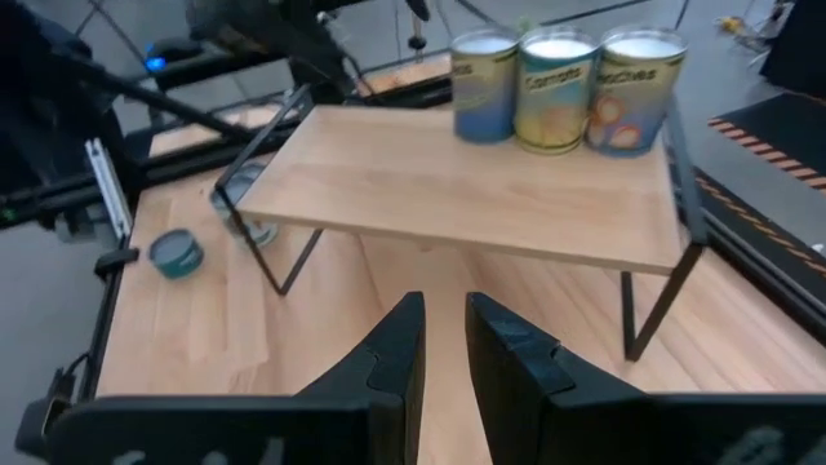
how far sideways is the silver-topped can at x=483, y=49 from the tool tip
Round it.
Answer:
Right by 2 in
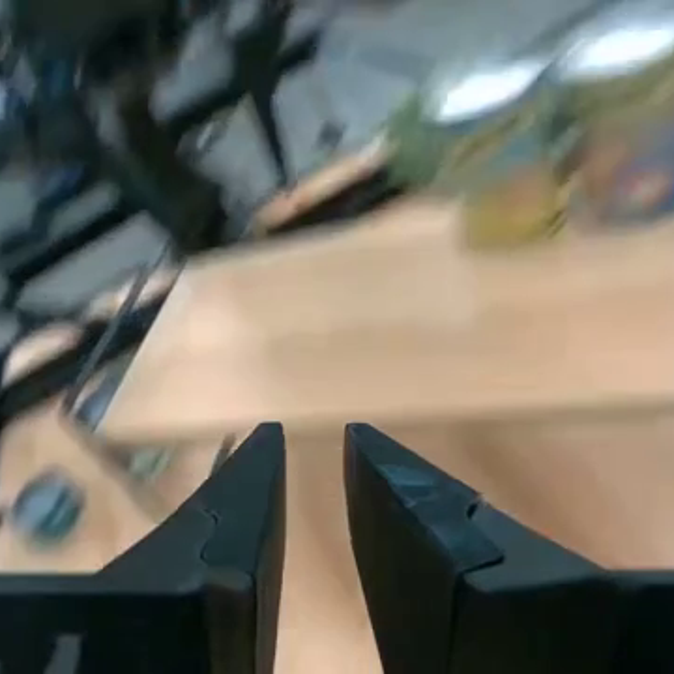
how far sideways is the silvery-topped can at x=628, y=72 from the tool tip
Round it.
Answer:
Right by 7 in
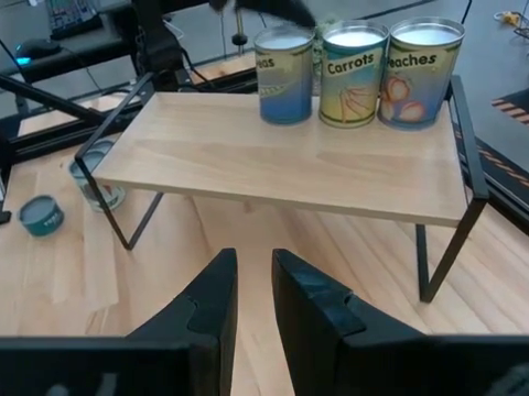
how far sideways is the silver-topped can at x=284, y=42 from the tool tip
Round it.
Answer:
Right by 2 in
